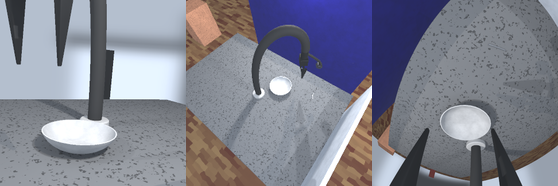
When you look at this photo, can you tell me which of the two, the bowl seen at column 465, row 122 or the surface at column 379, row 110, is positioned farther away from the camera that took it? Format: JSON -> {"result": "surface at column 379, row 110"}
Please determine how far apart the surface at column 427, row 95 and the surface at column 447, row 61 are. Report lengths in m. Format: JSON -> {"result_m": 0.130}
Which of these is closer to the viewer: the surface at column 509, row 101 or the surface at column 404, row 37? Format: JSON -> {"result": "surface at column 509, row 101"}
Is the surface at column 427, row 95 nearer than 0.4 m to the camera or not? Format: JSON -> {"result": true}
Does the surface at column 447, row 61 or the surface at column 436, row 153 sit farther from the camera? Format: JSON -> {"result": "surface at column 436, row 153"}
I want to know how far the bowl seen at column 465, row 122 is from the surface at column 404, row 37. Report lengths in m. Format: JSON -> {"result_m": 0.586}
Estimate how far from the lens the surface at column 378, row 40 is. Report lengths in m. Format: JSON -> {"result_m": 0.258}
